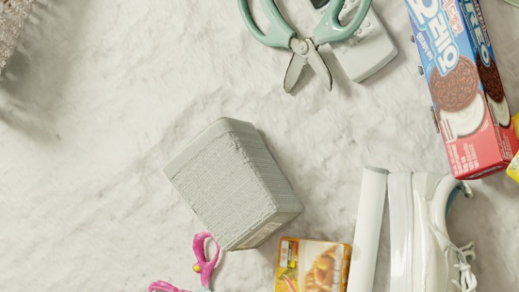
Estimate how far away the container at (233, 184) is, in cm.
90.9
